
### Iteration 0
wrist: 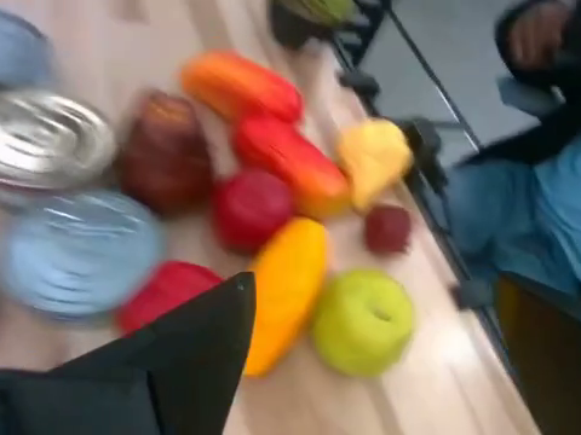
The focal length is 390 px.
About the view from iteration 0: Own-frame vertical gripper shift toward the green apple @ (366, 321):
Down

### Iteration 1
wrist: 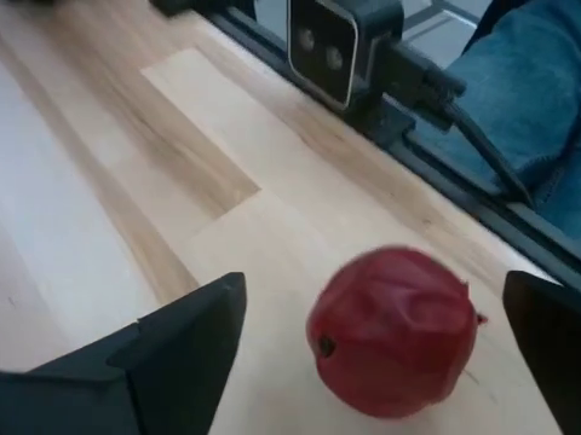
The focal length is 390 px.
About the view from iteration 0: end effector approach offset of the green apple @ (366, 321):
0.12 m
